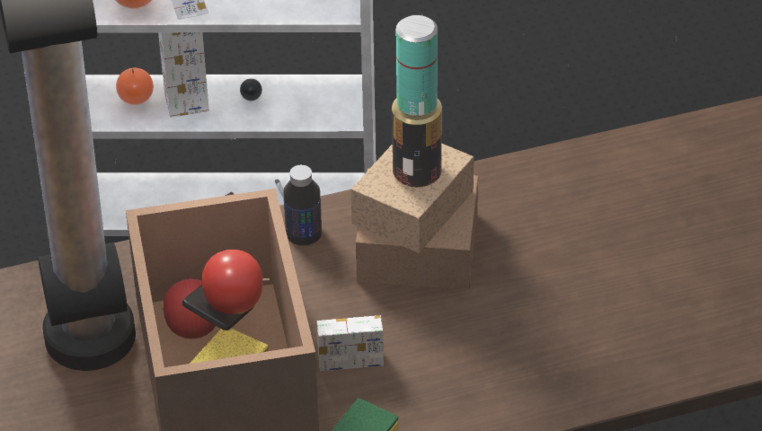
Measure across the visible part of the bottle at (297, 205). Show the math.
True size ≈ 5.1 cm
Endpoints: (283, 206), (320, 204)
Size in pixels = √((320 - 283)² + (206 - 204)²) = 37 px
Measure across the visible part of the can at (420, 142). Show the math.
True size ≈ 6.4 cm
Endpoints: (393, 142), (441, 142)
Size in pixels = 441 - 393 = 48 px
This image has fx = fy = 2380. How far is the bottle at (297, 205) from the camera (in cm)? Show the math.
Depth = focal length · true size / size in pixels = 2380 · 5.1 / 37 = 328.1 cm
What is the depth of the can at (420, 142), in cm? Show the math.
Depth = focal length · true size / size in pixels = 2380 · 6.4 / 48 = 317.3 cm
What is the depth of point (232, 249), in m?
3.204
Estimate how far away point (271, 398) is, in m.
2.993
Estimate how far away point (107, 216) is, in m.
4.379
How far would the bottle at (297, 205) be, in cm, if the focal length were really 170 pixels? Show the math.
Depth = focal length · true size / size in pixels = 170 · 5.1 / 37 = 23.4 cm
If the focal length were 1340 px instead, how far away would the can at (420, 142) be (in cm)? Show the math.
Depth = focal length · true size / size in pixels = 1340 · 6.4 / 48 = 178.7 cm
